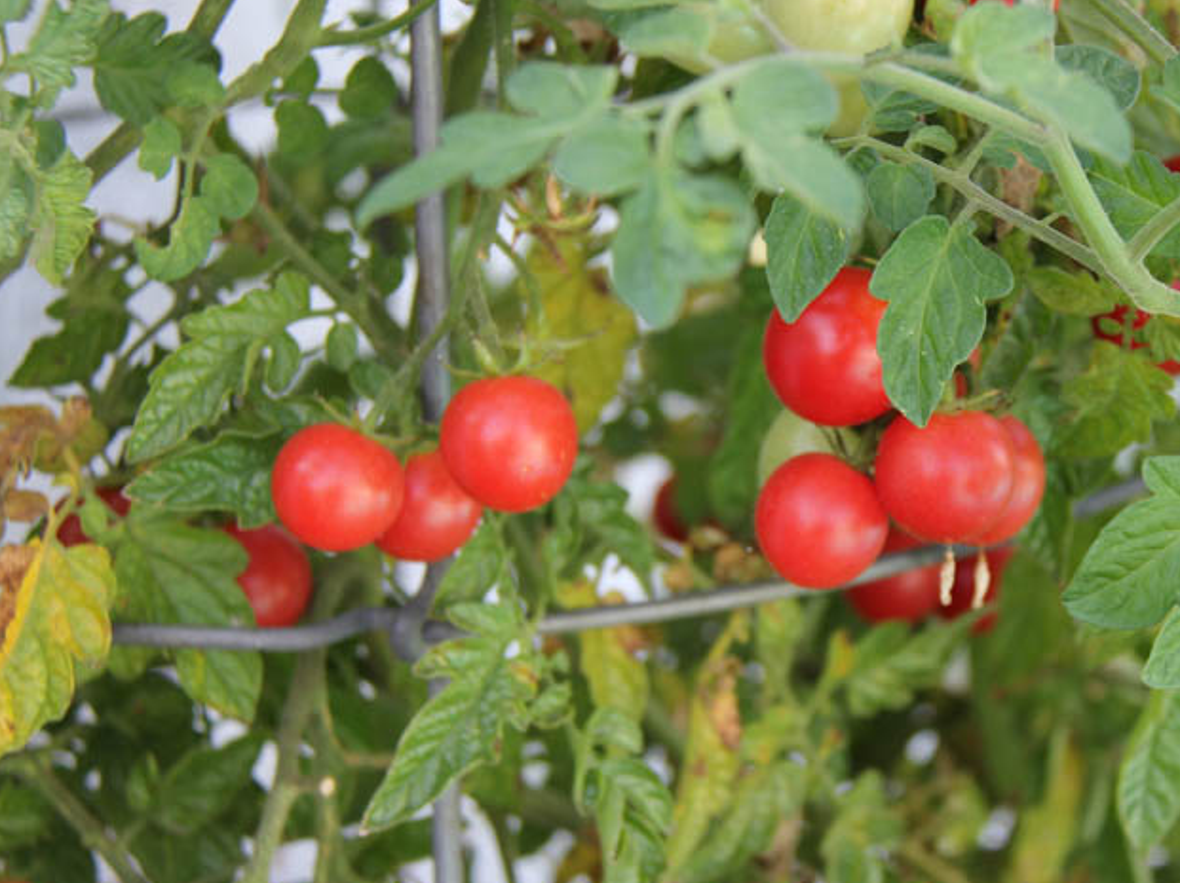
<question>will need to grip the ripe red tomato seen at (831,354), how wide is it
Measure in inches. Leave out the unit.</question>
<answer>1.3</answer>
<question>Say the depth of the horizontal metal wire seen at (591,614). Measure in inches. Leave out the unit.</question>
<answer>20.9</answer>
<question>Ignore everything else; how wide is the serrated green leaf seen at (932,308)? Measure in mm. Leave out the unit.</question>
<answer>23</answer>
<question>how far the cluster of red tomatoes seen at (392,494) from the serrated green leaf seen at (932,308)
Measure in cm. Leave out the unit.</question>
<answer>13.3</answer>
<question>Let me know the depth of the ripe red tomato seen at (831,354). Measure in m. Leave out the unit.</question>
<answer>0.479</answer>
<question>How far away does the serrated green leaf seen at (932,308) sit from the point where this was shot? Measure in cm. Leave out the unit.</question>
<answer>44.0</answer>
